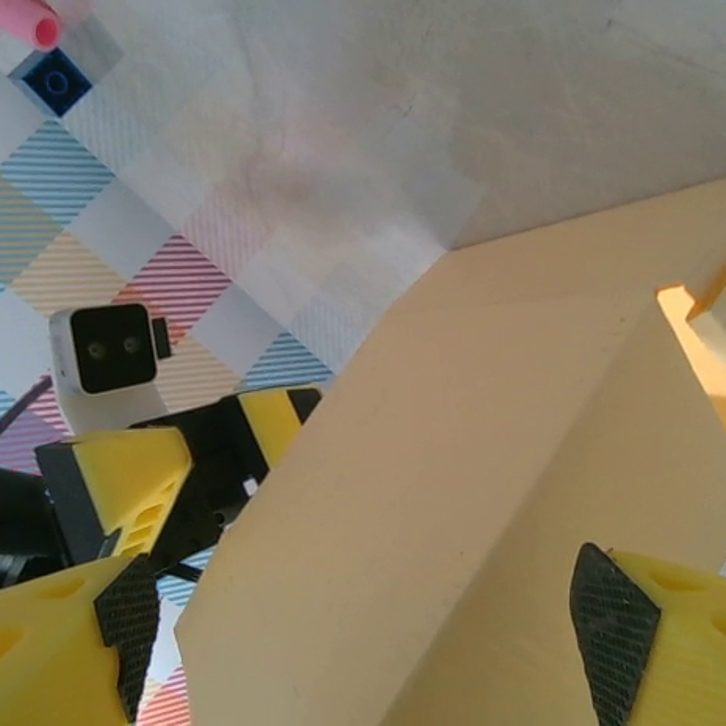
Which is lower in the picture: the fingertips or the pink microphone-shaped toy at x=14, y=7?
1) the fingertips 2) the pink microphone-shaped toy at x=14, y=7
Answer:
1
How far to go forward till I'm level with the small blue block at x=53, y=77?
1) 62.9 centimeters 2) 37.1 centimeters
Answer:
2
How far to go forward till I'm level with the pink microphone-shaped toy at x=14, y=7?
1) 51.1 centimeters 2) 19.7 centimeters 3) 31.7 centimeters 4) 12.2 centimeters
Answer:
3
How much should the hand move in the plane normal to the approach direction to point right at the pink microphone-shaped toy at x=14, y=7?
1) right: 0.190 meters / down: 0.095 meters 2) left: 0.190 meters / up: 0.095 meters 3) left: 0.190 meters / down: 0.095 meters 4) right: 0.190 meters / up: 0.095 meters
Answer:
2
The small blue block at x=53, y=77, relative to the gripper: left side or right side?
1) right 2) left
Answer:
2
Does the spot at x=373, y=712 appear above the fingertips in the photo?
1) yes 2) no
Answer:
2
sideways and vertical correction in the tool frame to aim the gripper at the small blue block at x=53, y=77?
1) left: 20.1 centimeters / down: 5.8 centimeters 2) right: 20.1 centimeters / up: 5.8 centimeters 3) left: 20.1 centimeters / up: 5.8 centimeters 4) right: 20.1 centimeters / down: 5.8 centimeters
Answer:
3
